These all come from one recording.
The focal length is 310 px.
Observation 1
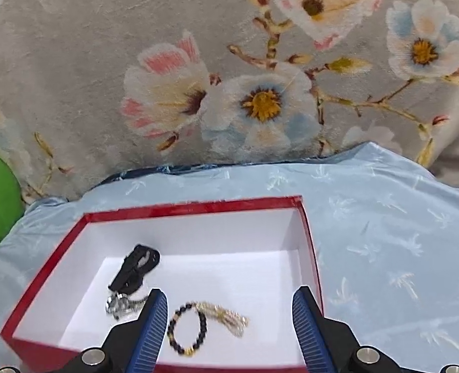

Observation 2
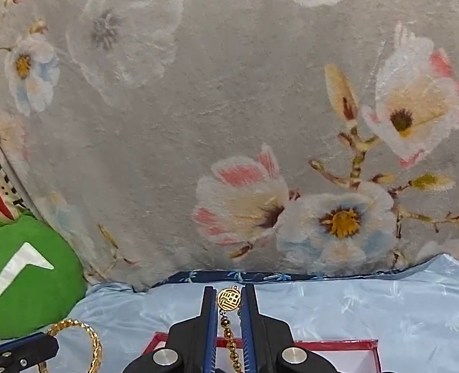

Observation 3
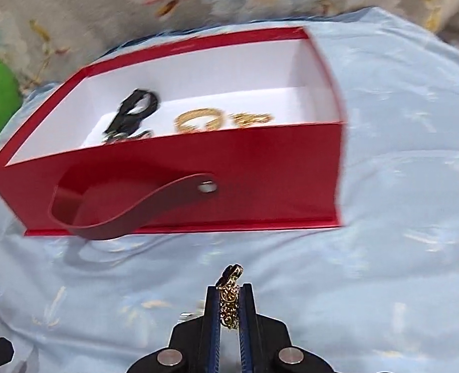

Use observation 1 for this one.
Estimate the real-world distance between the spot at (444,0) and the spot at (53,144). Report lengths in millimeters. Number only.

811

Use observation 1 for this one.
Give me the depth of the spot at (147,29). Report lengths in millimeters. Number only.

448

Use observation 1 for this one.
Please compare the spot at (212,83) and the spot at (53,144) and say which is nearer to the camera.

spot at (212,83)

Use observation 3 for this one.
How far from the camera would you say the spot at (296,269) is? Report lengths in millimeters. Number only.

211

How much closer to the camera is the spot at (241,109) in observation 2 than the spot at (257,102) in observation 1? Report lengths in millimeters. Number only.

104

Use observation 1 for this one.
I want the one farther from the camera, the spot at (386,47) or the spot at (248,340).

spot at (386,47)

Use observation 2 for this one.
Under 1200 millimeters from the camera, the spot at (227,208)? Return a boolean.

True

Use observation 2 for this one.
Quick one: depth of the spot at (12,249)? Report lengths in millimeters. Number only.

627

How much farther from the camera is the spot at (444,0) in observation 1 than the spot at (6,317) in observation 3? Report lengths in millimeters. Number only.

146

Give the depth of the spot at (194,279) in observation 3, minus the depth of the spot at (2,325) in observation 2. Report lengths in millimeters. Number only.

-327

